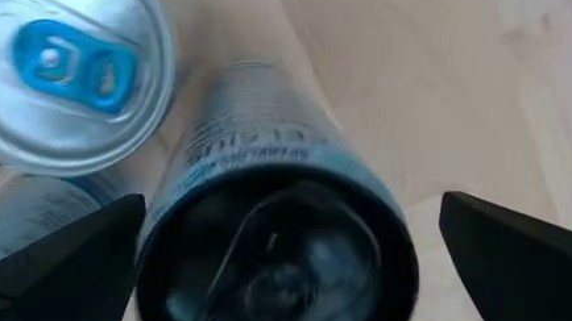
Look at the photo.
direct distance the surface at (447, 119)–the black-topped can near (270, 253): 18.9 cm
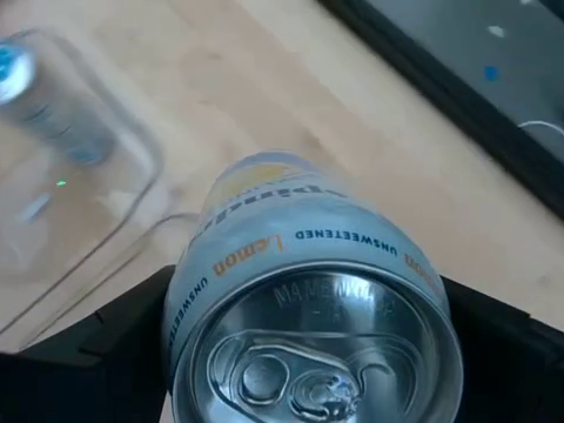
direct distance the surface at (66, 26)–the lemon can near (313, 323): 46.5 cm
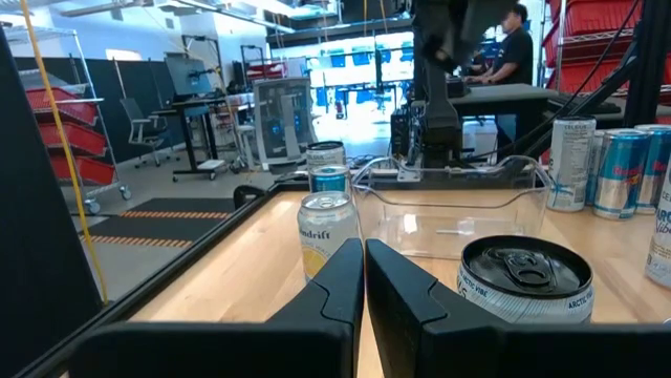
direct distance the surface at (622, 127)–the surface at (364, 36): 360.4 cm
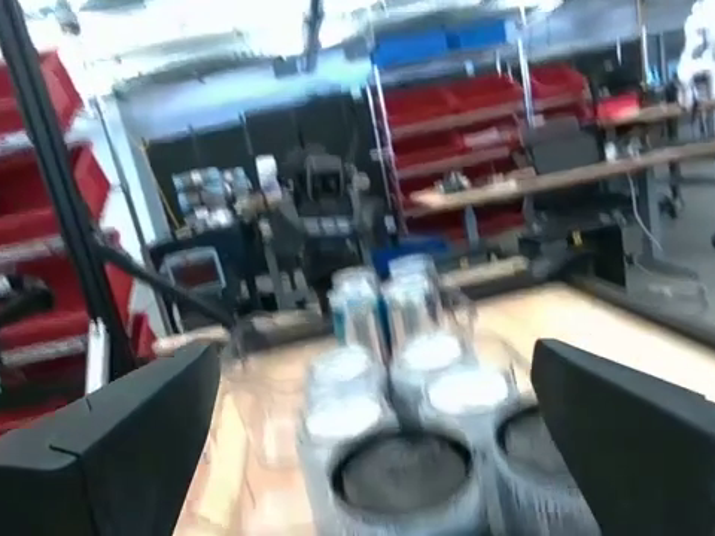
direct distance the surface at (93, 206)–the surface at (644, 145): 308.9 cm
